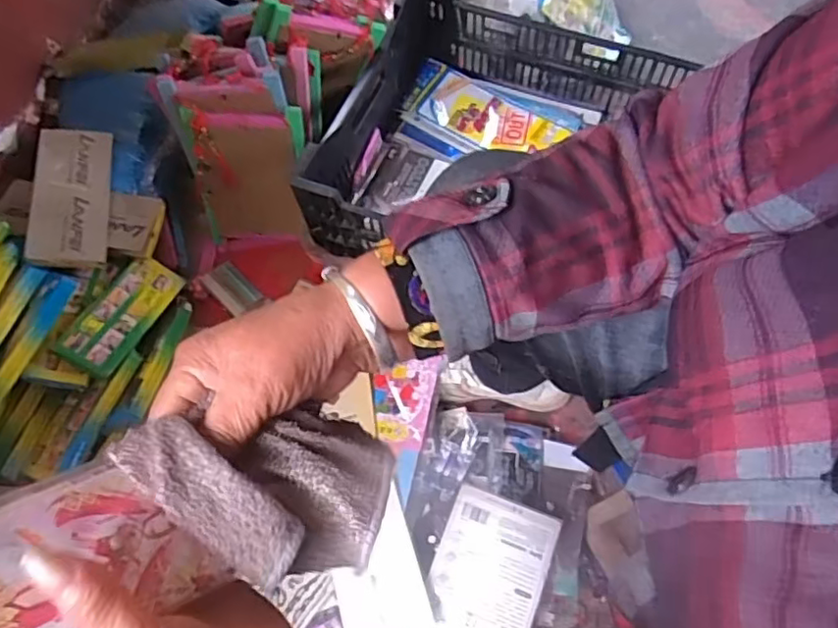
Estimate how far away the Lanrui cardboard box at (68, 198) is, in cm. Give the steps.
Opposite edges: (74, 130), (64, 267)
Real size: about 18.2 cm
Size in the image = sqrt((74 - 64)^2 + (267 - 130)^2) = 137 px
Focal length: about 610 px
Depth = focal length * real size / size in the image = 610 * 18.2 / 137 = 81.0 cm
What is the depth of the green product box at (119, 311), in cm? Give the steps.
Opposite edges: (161, 264), (76, 367)
Real size: about 17.5 cm
Size in the image = sqrt((161 - 76)^2 + (367 - 264)^2) = 134 px
Depth = focal length * real size / size in the image = 610 * 17.5 / 134 = 79.7 cm
